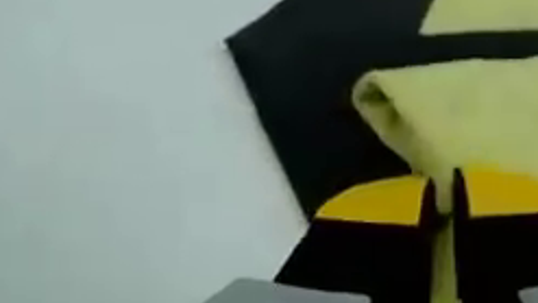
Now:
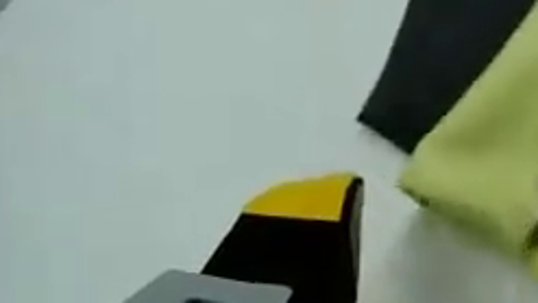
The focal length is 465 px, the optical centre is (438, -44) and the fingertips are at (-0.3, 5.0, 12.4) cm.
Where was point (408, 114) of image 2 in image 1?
[263, 60]
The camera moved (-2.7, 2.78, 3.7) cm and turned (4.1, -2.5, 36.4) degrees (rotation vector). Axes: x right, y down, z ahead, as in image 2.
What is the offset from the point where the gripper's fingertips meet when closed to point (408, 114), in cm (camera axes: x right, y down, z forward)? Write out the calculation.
Match in image 1: (263, 60)
Lens distortion: too large to triangulate
Estimated depth ≈ 16.2 cm
Right of the camera ≈ -1.1 cm
Down from the camera ≈ 5.7 cm
From the fingertips = (right, down, depth) − fingertips = (-1.1, 5.7, 16.2) − (-0.3, 5.0, 12.4) = (-0.8, 0.7, 3.8) cm
Is that point where the fingertips would close? no
